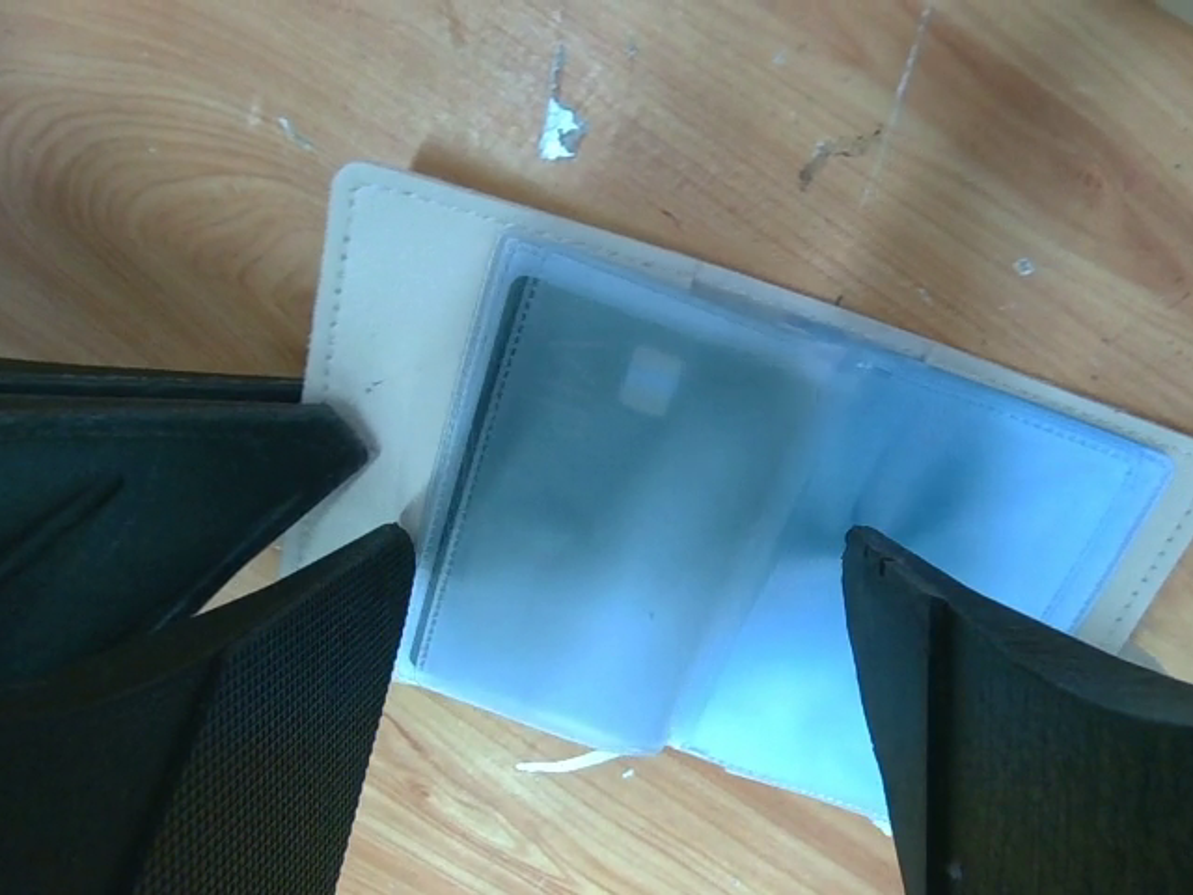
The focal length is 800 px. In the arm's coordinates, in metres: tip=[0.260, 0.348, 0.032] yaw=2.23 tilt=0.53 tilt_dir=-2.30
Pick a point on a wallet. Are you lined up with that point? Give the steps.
Wallet: at (642, 424)
Spot straight below the gripper: (627, 548)
Error right in the image: about 0.004 m
Error up in the image: about 0.025 m
Image right, in the arm's axes = (cos(yaw), sin(yaw)) = (cos(2.23), sin(2.23)) = (-0.612, 0.790)
Image up, in the arm's axes = (-sin(yaw), cos(yaw)) = (-0.790, -0.612)
Move = error right * image right + error up * image up = 0.004 * (-0.612, 0.790) + 0.025 * (-0.790, -0.612) = (-0.022, -0.012) m
Target = tip + move = (0.260, 0.348) + (-0.022, -0.012) = (0.238, 0.336) m
Length of the move = sqrt((-0.022)^2 + (-0.012)^2) = 0.025 m
Lined up (within 0.02 m)? 0.025 >= 0.02, so no
